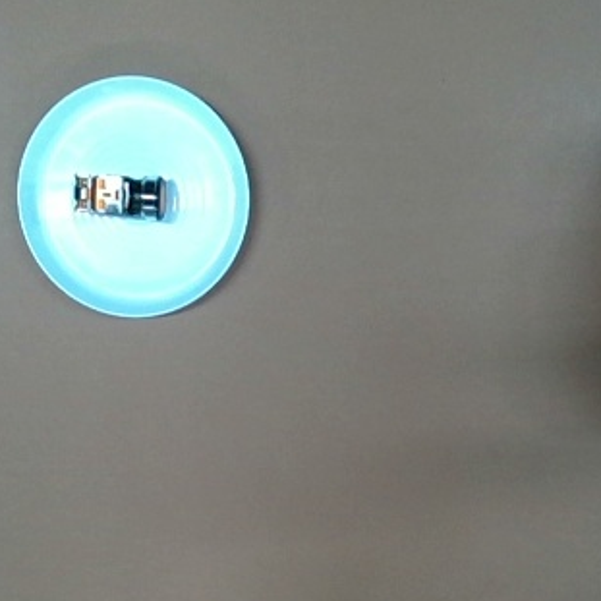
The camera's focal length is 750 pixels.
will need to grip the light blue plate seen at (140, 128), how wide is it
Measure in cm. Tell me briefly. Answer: The width of the light blue plate seen at (140, 128) is 18.3 centimetres.
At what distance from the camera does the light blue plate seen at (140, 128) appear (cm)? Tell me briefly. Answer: Measured from the camera, the light blue plate seen at (140, 128) is 58.9 centimetres away.
